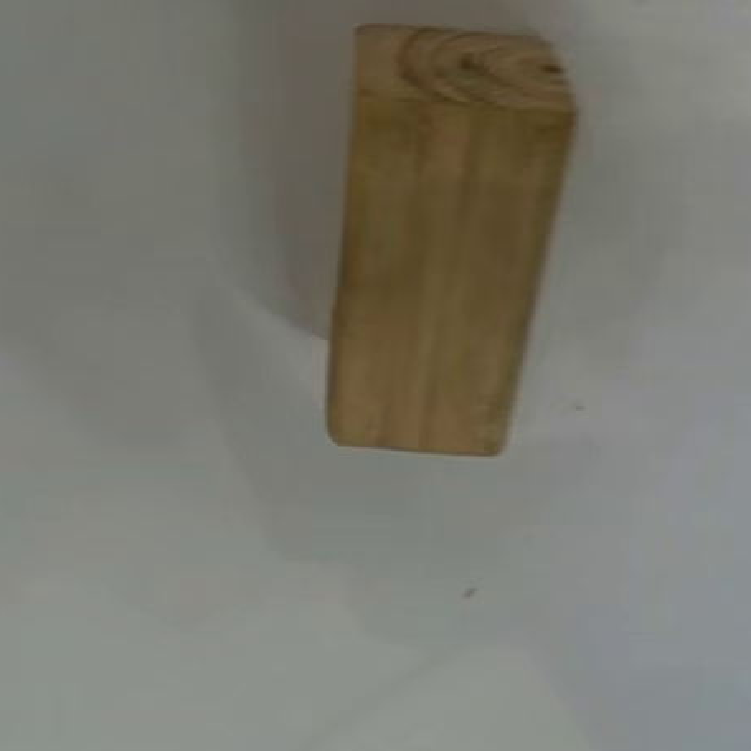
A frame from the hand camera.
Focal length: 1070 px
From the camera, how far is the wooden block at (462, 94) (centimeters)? 14.1 centimeters
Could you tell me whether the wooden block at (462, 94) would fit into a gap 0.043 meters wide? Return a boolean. True
